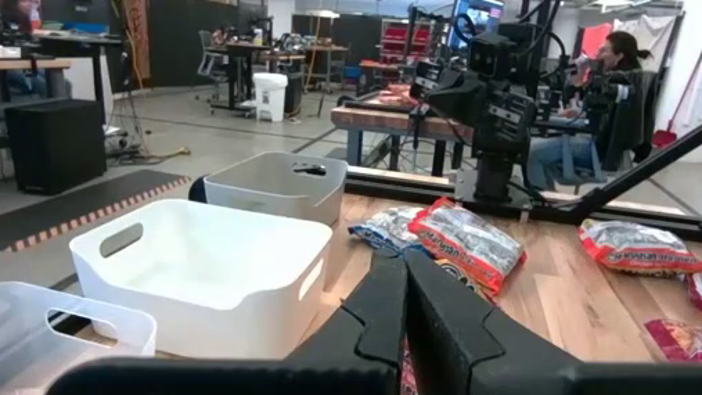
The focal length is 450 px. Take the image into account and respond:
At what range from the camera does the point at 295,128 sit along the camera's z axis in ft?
17.541

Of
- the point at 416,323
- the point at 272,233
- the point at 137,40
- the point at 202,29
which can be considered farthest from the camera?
the point at 202,29

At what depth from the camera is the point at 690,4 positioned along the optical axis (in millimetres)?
4517

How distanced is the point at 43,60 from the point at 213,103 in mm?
3061

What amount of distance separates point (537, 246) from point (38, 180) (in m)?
3.363

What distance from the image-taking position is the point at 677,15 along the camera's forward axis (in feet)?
15.092

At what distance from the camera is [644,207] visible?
2.507ft

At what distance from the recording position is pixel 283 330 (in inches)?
13.79

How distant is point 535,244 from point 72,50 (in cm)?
419.1

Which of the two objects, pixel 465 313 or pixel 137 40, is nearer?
pixel 465 313

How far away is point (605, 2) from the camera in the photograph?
4.798 metres

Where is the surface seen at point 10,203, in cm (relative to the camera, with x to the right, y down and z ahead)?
(-214.7, 3.4, 288.8)

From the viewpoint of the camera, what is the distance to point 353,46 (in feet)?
18.510

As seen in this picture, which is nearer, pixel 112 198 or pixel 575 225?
pixel 575 225

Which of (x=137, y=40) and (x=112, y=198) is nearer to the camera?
(x=112, y=198)

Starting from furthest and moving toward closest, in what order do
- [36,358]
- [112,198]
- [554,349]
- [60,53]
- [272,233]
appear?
[60,53]
[112,198]
[272,233]
[36,358]
[554,349]

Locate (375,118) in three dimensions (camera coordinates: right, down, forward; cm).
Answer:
(10.3, -31.9, 181.0)

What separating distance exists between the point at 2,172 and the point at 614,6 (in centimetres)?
596.8

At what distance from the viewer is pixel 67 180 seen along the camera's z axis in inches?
123.62

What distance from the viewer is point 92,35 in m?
3.928

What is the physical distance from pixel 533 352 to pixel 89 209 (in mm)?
3241

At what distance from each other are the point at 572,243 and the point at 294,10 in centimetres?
565.4

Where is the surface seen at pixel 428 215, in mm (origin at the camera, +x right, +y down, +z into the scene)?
(99, 23, 568)
